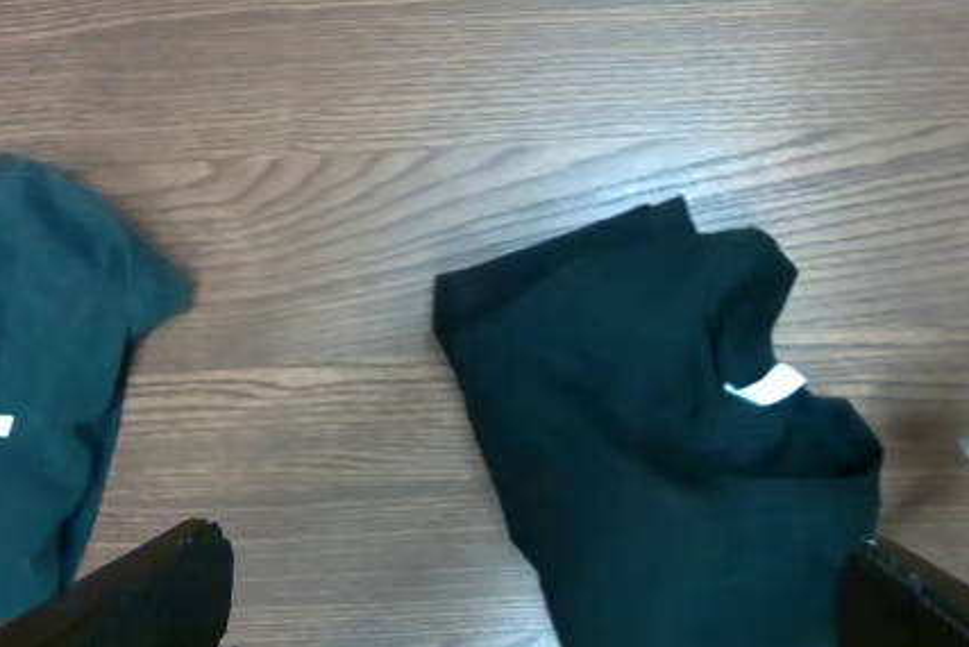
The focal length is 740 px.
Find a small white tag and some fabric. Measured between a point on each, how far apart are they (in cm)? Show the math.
Small white tag: pixel (772, 389), depth ≈ 40.9 cm
Fabric: pixel (691, 496), depth ≈ 38.6 cm
Gap in the image plane ≈ 7.3 cm
Depth gap = 40.9 - 38.6 = 2.3 cm
Distance = √(gap in the image plane² + depth gap²) = √(7.3² + 2.3²) = 7.7 cm
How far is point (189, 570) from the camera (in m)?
0.085
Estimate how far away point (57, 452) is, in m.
0.389
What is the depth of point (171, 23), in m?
0.436
